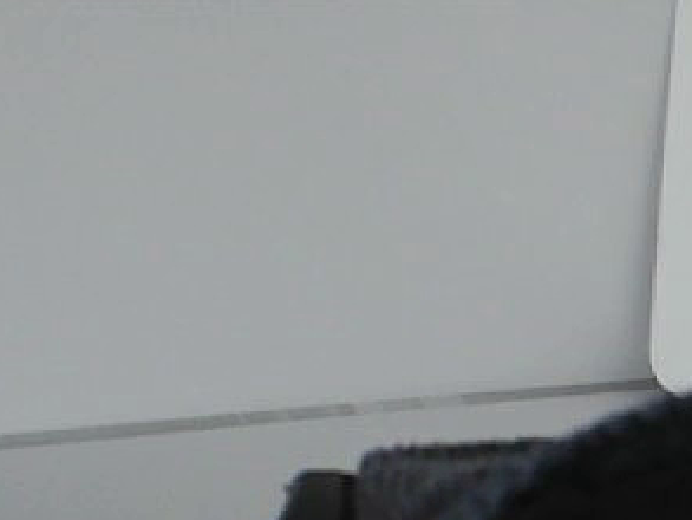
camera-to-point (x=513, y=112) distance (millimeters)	923
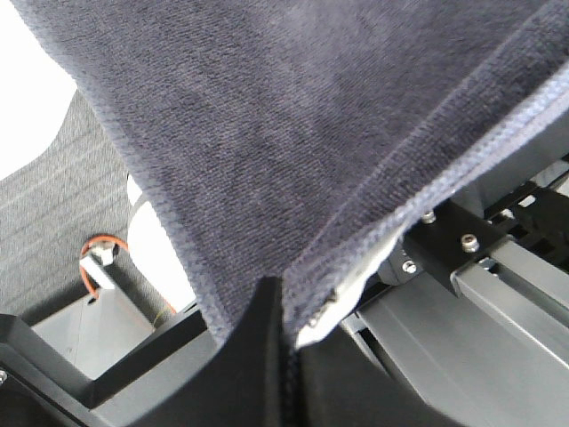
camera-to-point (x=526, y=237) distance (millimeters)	385
